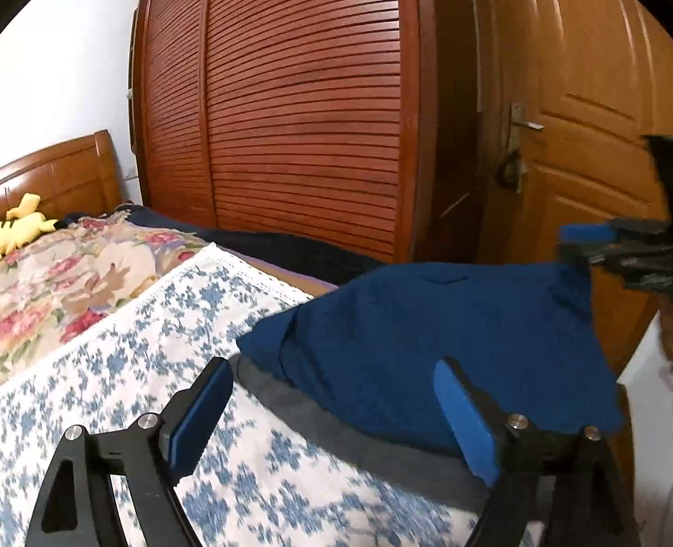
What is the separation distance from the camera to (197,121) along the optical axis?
2.621ft

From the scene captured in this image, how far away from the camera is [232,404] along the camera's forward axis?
342 millimetres

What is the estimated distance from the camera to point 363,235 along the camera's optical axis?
624mm

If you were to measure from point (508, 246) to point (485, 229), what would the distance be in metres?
0.107

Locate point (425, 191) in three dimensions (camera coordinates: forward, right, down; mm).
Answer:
(534, 172, -160)

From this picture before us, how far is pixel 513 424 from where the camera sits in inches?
2.57

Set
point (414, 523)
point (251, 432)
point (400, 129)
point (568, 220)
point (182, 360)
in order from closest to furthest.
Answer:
point (414, 523), point (251, 432), point (182, 360), point (400, 129), point (568, 220)

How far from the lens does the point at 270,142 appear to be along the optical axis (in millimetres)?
665

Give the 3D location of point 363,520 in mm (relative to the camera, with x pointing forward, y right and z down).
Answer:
(203, 26, 233)

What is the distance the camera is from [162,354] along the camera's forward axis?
1.320ft

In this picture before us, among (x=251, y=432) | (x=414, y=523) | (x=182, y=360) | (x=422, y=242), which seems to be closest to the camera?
(x=414, y=523)

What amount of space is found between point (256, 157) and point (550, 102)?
0.953 m

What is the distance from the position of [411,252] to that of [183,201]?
0.914 meters

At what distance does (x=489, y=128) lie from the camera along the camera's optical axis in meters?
0.797

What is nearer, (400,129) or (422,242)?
(400,129)

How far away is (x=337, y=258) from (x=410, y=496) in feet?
1.490

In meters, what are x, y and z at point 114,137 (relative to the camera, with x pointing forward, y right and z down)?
(1.242, -1.330, -0.844)

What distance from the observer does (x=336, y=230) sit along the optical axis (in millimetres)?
658

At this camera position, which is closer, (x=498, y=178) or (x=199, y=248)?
(x=199, y=248)

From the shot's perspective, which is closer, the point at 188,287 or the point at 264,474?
the point at 264,474

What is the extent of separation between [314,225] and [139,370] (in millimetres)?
488

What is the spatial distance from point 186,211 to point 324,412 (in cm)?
104.1

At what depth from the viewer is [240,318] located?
471mm
